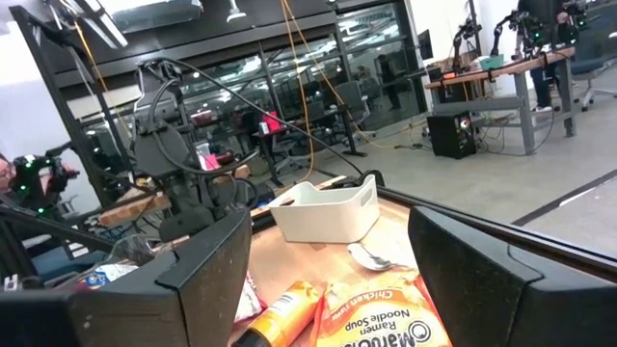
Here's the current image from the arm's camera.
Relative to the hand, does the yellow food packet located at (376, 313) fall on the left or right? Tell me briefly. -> Right, that's it.
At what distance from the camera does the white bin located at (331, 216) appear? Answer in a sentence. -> The camera is 54.7 centimetres from the white bin.
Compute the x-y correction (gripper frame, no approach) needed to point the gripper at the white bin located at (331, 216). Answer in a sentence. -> You'd move 3.1 centimetres right and 21.1 centimetres down.
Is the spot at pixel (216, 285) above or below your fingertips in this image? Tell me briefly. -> The spot at pixel (216, 285) appears below the fingertips in the image.
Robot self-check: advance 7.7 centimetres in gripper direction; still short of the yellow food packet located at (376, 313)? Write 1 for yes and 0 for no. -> 1
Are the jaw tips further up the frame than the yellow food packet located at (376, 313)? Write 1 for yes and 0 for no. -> 1.
